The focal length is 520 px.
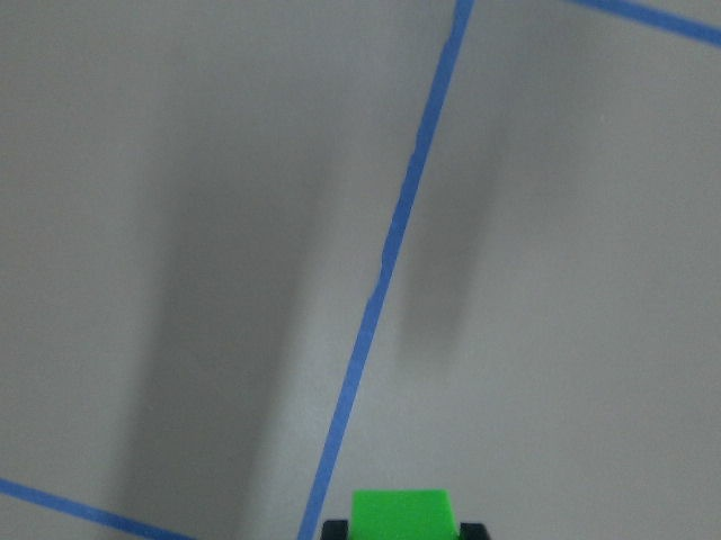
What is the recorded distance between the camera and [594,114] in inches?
12.45

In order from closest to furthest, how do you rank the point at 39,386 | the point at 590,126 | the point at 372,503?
the point at 372,503, the point at 590,126, the point at 39,386

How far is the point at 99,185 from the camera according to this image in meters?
0.327

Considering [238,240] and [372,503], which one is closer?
[372,503]

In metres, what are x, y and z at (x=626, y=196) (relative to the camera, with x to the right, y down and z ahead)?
(0.163, -0.045, 0.321)

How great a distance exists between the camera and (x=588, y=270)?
32.7 cm

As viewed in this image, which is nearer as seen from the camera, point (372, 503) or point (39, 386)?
point (372, 503)

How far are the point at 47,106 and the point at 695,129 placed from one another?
398mm

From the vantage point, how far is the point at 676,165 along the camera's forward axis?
318 mm

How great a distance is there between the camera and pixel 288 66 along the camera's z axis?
0.317 meters

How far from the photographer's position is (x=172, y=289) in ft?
1.095

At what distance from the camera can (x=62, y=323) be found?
1.108 ft

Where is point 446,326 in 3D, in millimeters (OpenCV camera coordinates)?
(54, 37, 333)

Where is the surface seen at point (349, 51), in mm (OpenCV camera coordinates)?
(-7, -132, 315)

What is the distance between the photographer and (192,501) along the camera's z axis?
34.8 cm

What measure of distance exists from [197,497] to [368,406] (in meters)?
0.131

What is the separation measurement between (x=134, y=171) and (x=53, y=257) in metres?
0.077

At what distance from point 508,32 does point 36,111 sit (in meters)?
0.294

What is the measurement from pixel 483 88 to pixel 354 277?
0.460ft

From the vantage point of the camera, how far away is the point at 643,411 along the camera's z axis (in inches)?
13.22

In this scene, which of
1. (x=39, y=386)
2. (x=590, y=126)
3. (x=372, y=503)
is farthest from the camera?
(x=39, y=386)

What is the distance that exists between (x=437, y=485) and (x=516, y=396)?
0.079 metres

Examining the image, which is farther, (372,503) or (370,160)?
(370,160)
